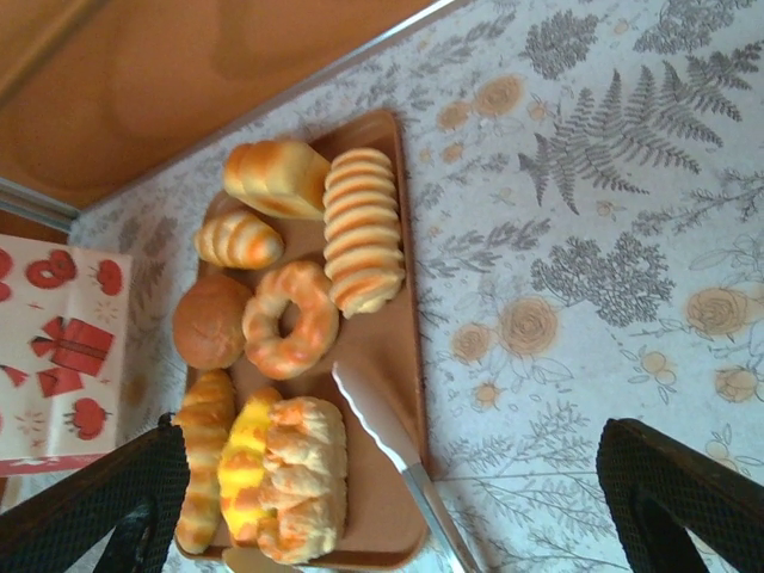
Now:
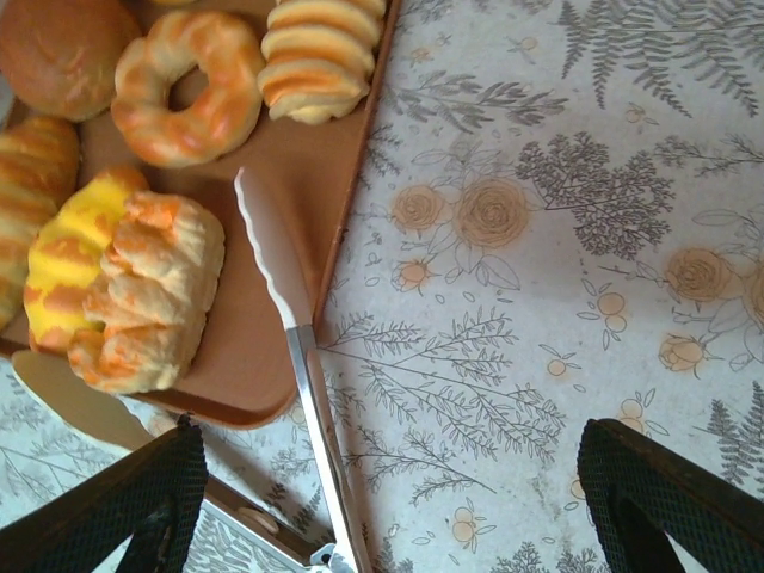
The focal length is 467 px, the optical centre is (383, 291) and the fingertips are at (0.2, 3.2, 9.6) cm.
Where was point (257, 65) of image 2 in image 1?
[326, 285]
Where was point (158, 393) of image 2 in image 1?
[327, 556]
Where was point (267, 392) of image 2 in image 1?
[407, 530]
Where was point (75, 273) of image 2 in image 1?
[249, 477]
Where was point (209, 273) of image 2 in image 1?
[337, 447]
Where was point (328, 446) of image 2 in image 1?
[463, 562]
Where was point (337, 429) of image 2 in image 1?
[470, 547]
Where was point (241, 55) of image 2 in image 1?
[315, 284]
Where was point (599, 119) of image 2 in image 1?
[579, 223]
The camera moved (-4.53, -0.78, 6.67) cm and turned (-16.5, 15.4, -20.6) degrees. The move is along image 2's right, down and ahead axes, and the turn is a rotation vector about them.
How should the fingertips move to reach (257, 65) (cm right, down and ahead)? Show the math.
In image 1: (326, 285)
Lens distortion: small
With the camera's turn undone = (326, 285) rotated by (16.5, -15.4, 20.6) degrees = (219, 95)
Disparity in x = 219 − 257 = -38 px
Pixels from centre = 219 − 383 = -164 px
Depth = (focal length × move right − pixels from centre × move ahead) / disparity = (467 × (-4.53) − (-164) × 6.67) / (-38) = (-2115.51 − (-1093.88)) / (-38) = -1021.63 / (-38) = 26.9 cm
Right of the camera ≈ -7.3 cm
Down from the camera ≈ -13.2 cm
From the fingertips = (right, down, depth) − fingertips = (-7.3, -13.2, 26.9) − (0.2, 3.2, 9.6) = (-7.5, -16.4, 17.3) cm
Between the fingers? no
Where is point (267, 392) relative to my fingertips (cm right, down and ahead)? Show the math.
In image 1: (407, 530)
Lens distortion: small
With the camera's turn undone = (407, 530) rotated by (16.5, -15.4, 20.6) degrees = (226, 359)
Disparity in x = 226 − 267 = -41 px
Pixels from centre = 226 − 383 = -157 px
Depth = (focal length × move right − pixels from centre × move ahead) / disparity = (467 × (-4.53) − (-157) × 6.67) / (-41) = (-2115.51 − (-1047.19)) / (-41) = -1068.32 / (-41) = 26.1 cm
Right of the camera = (x − centre x) × depth / focal length = (267 − 383) × 26.1 / 467 = -6.5 cm
Down from the camera = (y − centre y) × depth / focal length = (392 − 291) × 26.1 / 467 = 5.6 cm
From the fingertips = (right, down, depth) − fingertips = (-6.5, 5.6, 26.1) − (0.2, 3.2, 9.6) = (-6.7, 2.4, 16.5) cm
Between the fingers? no
